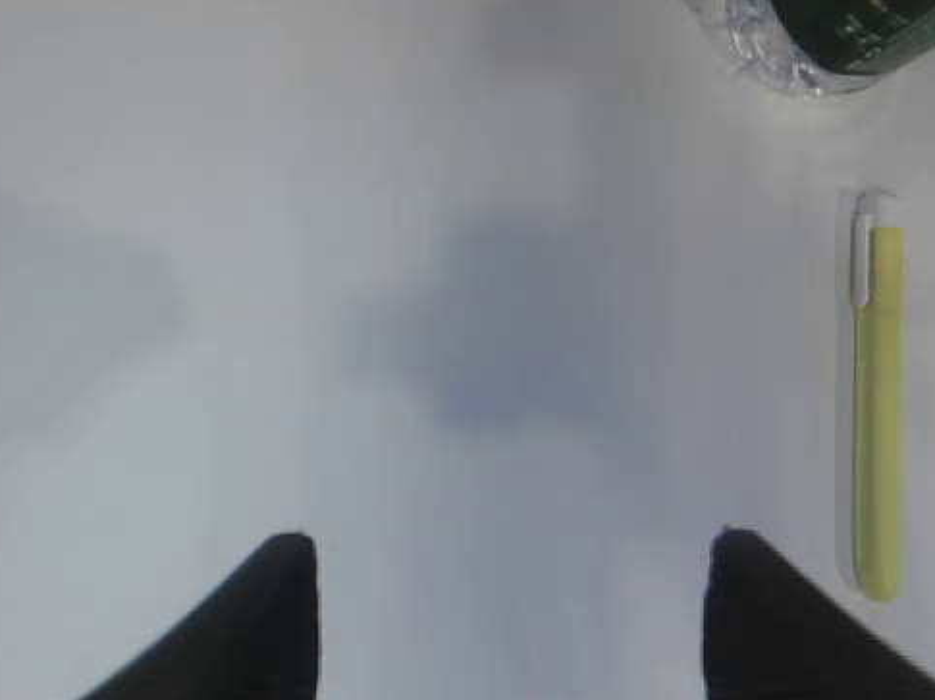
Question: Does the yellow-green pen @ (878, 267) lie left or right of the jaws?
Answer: right

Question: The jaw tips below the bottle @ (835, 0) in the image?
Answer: yes

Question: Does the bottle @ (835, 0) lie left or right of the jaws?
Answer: right

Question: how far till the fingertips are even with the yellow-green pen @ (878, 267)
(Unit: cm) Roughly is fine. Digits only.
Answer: 19

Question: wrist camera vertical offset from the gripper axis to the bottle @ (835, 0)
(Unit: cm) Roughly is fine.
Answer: up 7

